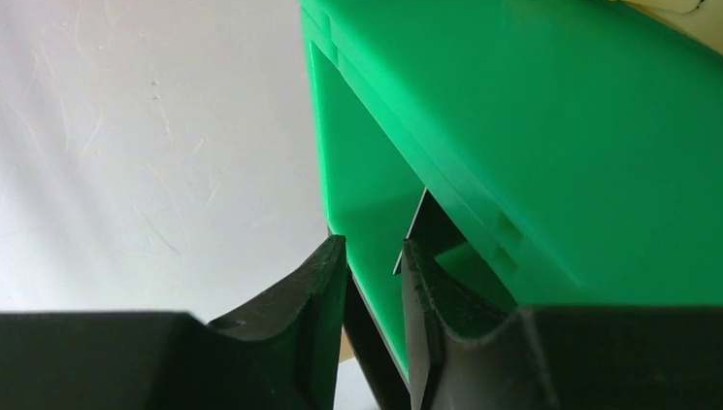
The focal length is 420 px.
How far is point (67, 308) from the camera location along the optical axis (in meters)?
0.495

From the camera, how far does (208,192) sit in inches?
19.86

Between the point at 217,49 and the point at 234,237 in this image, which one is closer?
the point at 217,49

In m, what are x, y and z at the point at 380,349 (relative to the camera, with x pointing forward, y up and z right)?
(0.308, -0.105, 0.015)

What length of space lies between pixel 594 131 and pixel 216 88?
442 mm

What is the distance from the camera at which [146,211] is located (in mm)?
487

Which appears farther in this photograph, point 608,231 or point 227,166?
point 227,166

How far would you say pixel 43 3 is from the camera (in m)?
0.385

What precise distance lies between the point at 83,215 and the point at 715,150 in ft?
1.760

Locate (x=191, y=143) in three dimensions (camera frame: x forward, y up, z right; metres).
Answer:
(0.474, 0.069, -0.189)

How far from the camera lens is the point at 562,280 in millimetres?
63

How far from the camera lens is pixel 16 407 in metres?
0.031

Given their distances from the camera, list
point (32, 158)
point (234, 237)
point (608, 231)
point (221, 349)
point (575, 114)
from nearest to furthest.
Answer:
point (221, 349) → point (608, 231) → point (575, 114) → point (32, 158) → point (234, 237)

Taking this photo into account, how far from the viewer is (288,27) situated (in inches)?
17.98

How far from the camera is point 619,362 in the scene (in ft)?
0.102

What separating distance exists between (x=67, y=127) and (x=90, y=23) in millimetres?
105

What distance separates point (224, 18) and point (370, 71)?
39.1 centimetres

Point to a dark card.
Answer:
[428,226]

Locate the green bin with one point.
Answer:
(549, 108)
